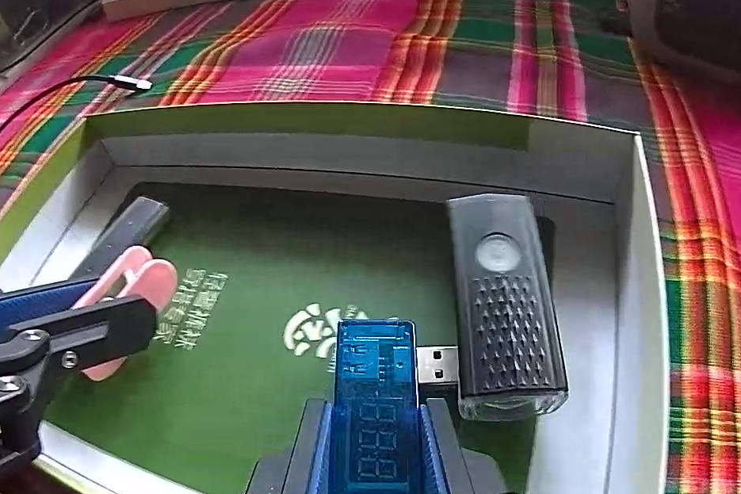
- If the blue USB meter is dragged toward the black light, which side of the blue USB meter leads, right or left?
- Right.
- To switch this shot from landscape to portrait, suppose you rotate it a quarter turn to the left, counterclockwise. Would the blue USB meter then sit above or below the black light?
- Below.
